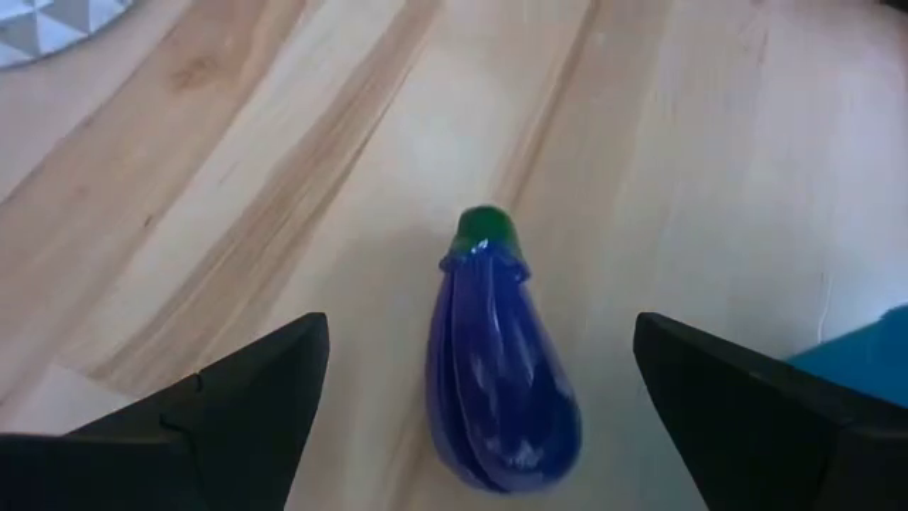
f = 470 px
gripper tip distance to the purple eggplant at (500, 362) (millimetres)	8
